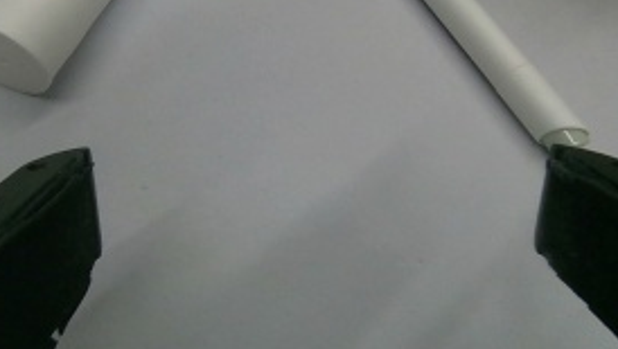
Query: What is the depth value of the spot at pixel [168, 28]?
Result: Approximately 5.9 inches
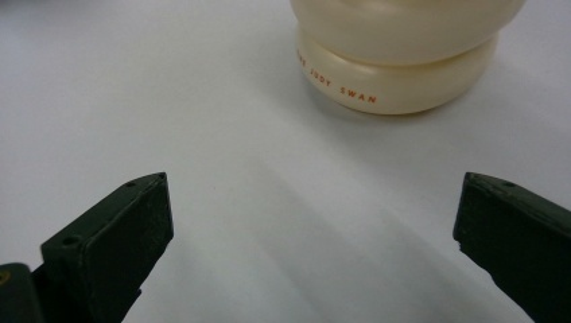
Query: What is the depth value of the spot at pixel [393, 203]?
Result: Approximately 5.2 inches
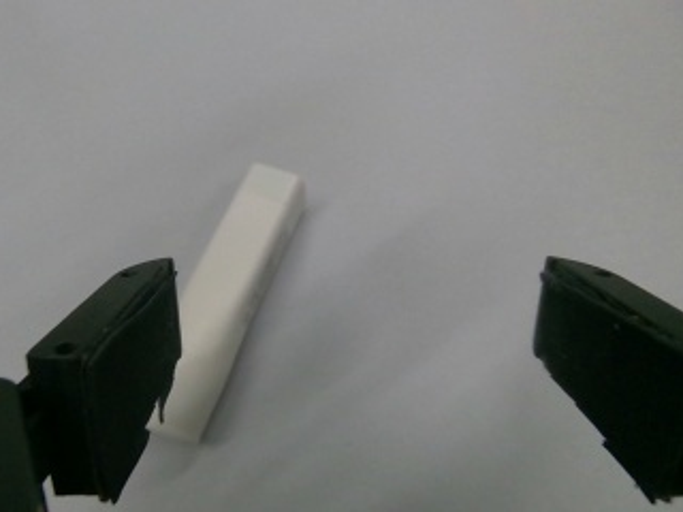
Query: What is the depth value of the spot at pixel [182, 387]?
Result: Approximately 4.9 inches
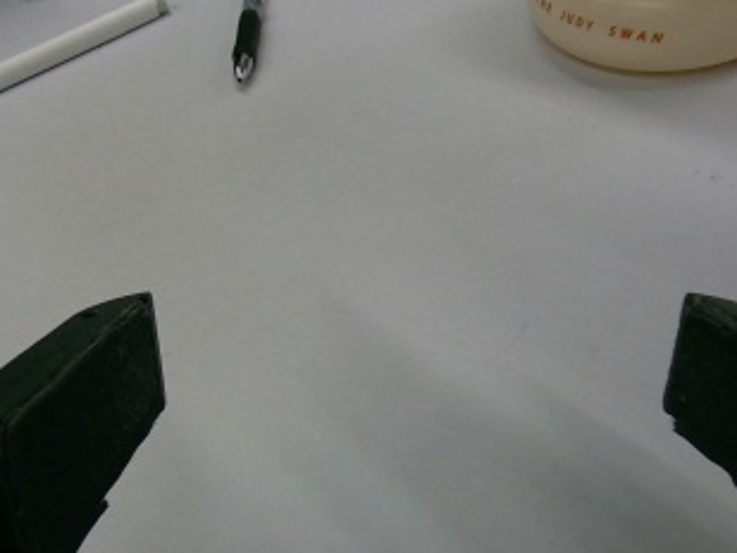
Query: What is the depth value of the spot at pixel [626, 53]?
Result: Approximately 7.2 inches
